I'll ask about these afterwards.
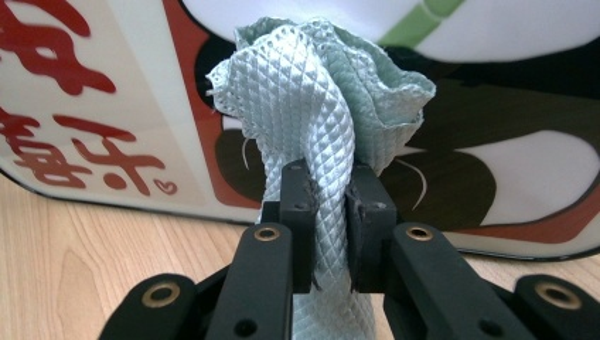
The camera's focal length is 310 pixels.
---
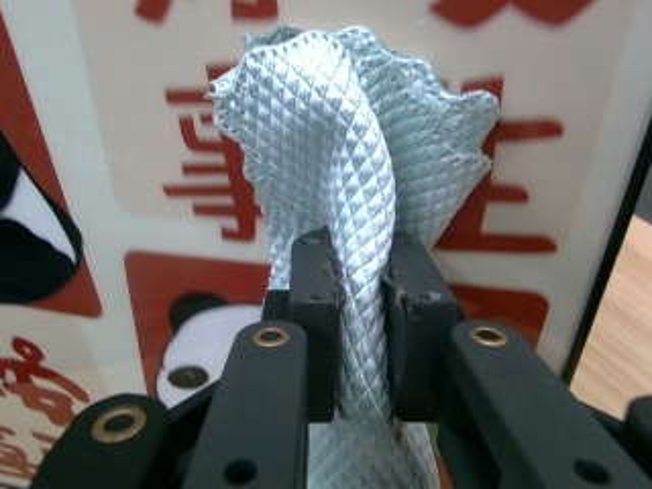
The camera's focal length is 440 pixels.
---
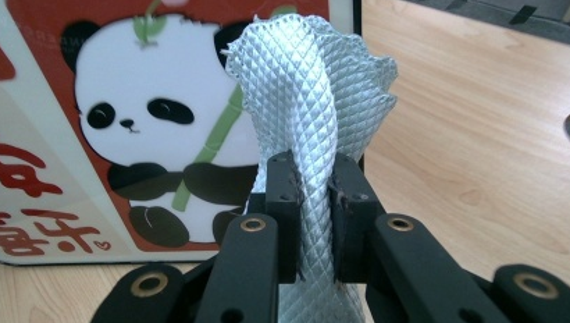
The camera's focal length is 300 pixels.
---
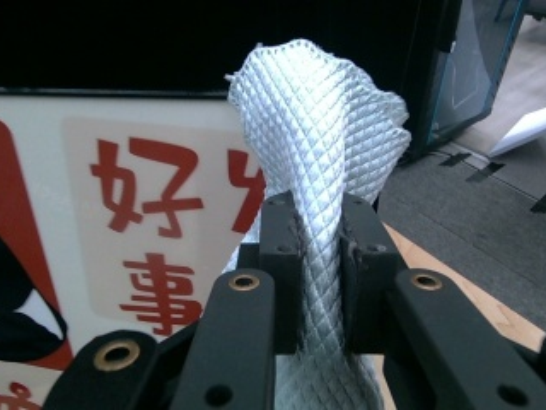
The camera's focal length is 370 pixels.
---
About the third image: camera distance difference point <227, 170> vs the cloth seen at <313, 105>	0.07 m
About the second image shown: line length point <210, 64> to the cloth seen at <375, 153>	0.04 m
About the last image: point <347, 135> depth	0.10 m
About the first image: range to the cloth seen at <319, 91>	0.08 m
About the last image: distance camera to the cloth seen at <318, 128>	0.09 m
